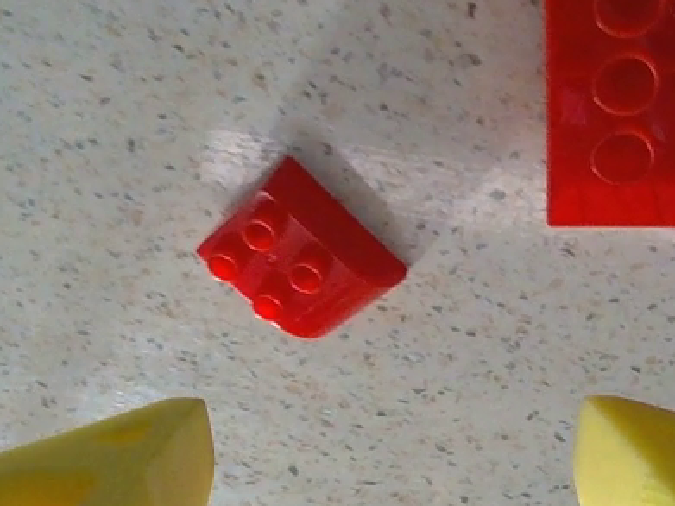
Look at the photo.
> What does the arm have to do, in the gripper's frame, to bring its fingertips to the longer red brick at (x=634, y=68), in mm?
Right 48 millimetres, up 33 millimetres and forward 60 millimetres
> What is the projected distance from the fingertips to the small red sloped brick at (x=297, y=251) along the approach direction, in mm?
79 millimetres
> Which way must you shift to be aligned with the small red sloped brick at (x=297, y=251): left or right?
Left
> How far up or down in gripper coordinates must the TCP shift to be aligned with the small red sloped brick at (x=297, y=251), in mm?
Down 21 millimetres
